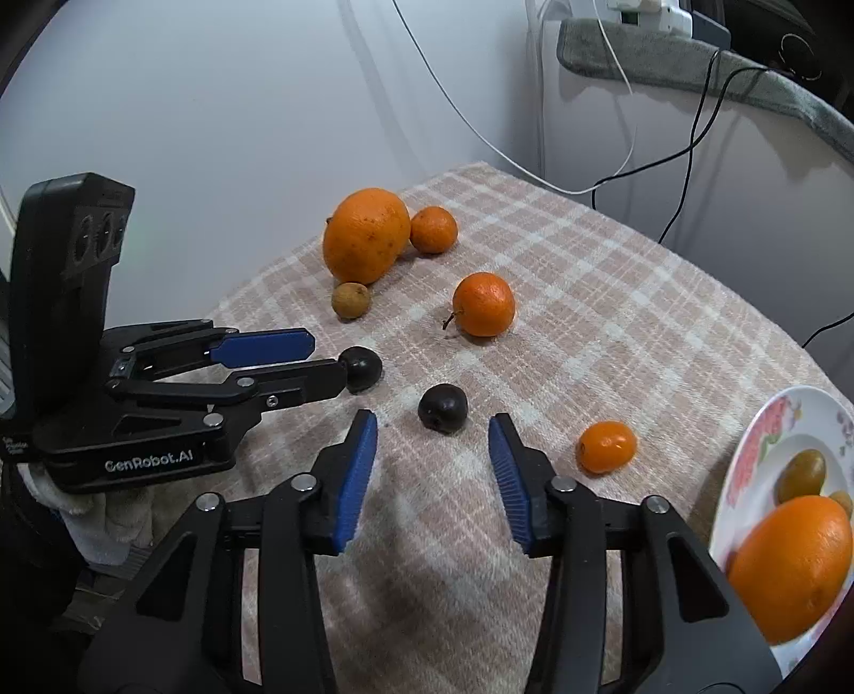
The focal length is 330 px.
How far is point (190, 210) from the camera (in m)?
0.22
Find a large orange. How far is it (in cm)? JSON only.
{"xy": [366, 235], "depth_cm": 20.3}
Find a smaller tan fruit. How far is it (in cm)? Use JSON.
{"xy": [351, 297], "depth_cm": 21.4}
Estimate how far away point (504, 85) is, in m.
0.33
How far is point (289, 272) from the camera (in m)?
0.28
